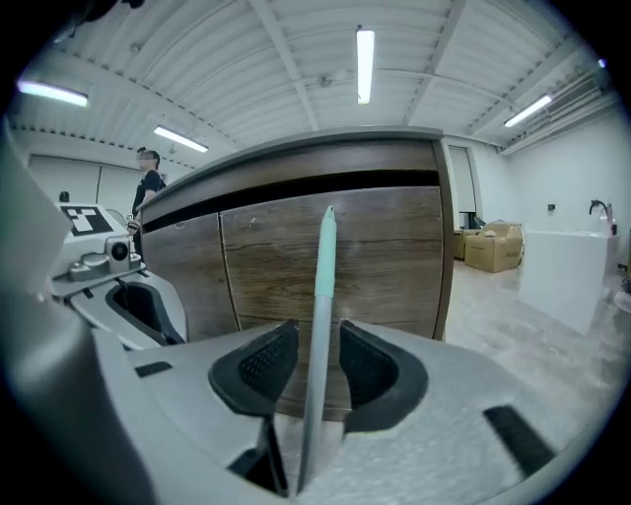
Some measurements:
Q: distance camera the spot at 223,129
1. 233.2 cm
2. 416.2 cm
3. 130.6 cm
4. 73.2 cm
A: 1.
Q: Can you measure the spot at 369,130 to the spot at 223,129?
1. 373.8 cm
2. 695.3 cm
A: 1.
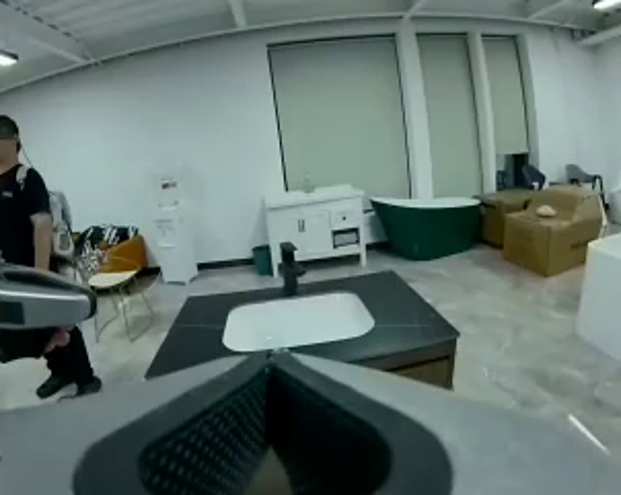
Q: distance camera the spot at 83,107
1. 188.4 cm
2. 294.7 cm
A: 2.
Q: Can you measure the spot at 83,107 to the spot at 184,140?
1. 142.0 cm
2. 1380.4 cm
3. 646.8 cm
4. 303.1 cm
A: 1.
